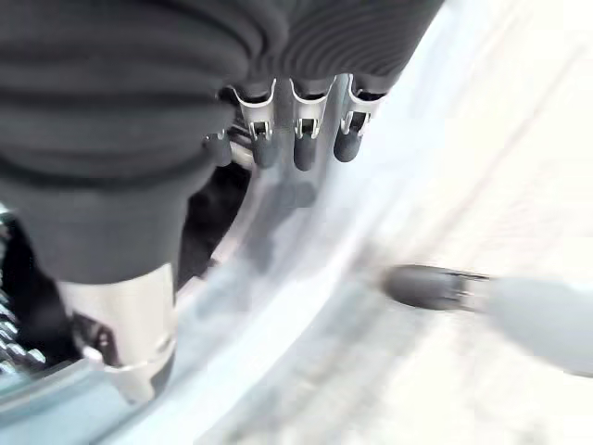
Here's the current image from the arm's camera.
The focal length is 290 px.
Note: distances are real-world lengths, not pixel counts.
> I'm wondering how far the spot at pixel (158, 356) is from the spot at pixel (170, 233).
35 millimetres.
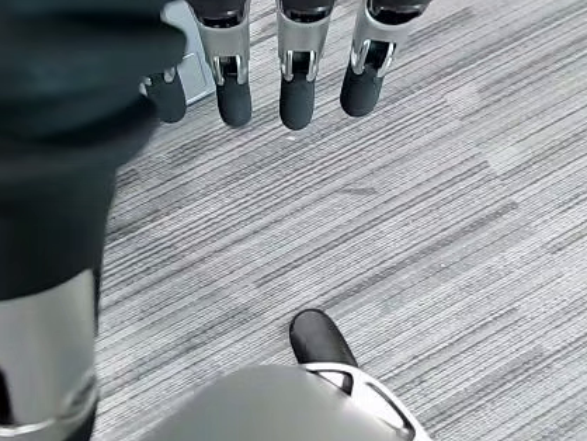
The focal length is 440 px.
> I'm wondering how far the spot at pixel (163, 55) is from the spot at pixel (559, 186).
665 millimetres.
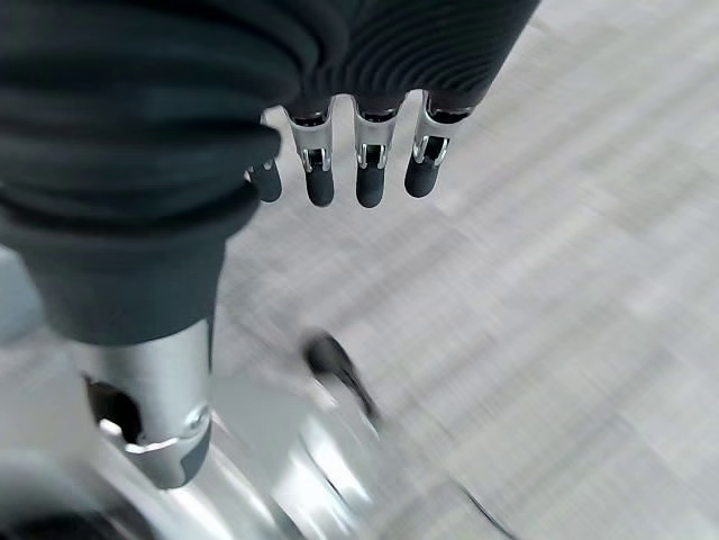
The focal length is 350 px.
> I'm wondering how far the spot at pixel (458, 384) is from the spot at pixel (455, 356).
45 millimetres.
